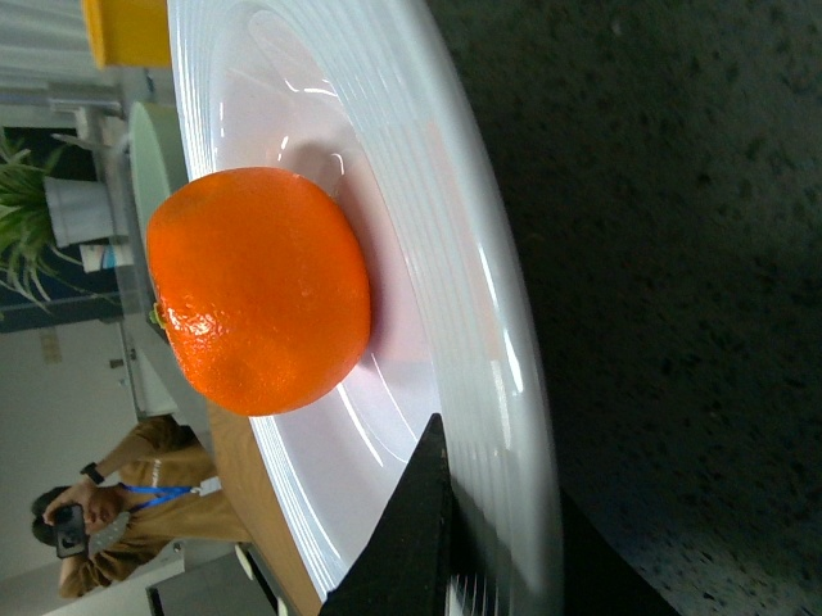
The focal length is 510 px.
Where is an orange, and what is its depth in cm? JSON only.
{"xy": [258, 266], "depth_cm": 12.8}
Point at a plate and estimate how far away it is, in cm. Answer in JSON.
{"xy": [338, 93], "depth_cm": 7.2}
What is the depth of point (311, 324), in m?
0.131
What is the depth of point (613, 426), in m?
0.119
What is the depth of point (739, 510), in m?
0.098
